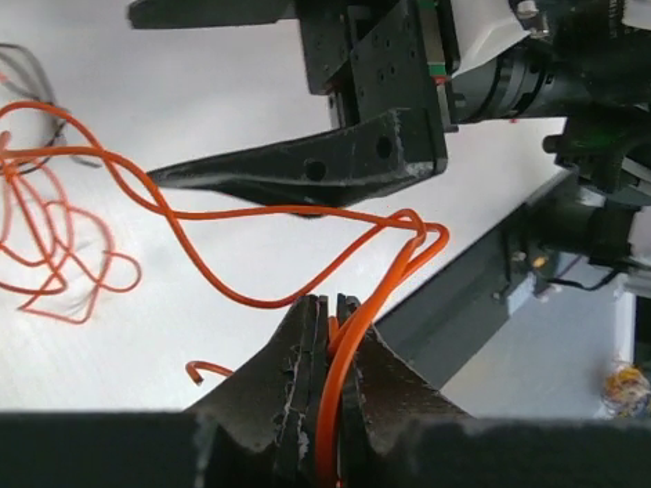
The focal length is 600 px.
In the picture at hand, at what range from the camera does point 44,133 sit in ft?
1.000

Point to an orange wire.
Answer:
(361, 318)

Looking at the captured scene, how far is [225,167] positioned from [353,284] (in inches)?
11.14

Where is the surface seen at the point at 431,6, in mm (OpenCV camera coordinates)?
(35, -78, 193)

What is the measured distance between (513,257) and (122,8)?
516mm

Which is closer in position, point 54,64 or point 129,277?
point 54,64

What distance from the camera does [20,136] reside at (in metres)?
0.297

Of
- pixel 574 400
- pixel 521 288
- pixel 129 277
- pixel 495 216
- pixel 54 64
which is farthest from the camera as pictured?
pixel 574 400

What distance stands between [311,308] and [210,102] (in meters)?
0.271

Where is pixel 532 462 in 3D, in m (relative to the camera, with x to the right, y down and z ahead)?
(0.011, 0.011, 0.031)

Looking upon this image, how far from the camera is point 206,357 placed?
0.406 m

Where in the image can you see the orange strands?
(10, 209)

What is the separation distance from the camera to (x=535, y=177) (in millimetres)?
704

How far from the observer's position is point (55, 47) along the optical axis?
11.83 inches

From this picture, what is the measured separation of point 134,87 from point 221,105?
5.9 cm

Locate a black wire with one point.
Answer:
(11, 46)

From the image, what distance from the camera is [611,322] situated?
1.001m

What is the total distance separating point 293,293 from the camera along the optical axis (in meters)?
0.445

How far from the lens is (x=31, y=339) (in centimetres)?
32.1

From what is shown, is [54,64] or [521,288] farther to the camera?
[521,288]
